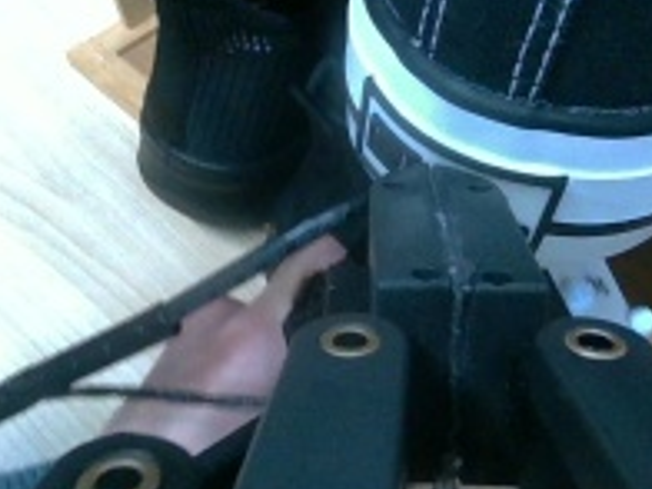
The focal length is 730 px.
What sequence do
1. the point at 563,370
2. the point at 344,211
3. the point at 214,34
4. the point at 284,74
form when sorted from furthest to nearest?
1. the point at 284,74
2. the point at 214,34
3. the point at 344,211
4. the point at 563,370

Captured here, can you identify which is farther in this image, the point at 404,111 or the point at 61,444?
the point at 61,444

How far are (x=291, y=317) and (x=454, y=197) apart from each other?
0.382 ft

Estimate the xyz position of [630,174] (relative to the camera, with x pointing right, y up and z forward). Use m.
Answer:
(0.055, 0.013, 0.127)

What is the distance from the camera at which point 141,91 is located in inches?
15.36

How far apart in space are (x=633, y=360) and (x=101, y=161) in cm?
34.6

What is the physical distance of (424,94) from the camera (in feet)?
0.43

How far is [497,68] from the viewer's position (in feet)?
0.41

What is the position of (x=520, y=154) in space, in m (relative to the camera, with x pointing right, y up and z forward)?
(0.035, 0.016, 0.129)

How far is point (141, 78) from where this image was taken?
1.294 feet

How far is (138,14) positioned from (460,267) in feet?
1.23

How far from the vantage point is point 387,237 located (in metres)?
0.09

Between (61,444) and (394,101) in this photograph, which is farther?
(61,444)

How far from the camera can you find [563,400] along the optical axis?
6.7cm

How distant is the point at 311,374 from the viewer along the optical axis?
7.0 centimetres

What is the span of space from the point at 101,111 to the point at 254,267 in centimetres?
25.0

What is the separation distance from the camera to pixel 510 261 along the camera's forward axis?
0.277ft

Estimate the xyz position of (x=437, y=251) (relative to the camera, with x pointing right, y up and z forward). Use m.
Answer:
(0.013, -0.001, 0.087)

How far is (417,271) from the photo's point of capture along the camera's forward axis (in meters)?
0.08

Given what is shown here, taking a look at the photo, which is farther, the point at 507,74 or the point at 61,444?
the point at 61,444

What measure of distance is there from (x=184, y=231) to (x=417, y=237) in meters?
0.28

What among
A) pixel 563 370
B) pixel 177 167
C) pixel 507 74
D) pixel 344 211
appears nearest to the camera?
pixel 563 370

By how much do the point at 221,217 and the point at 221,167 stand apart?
0.088 ft
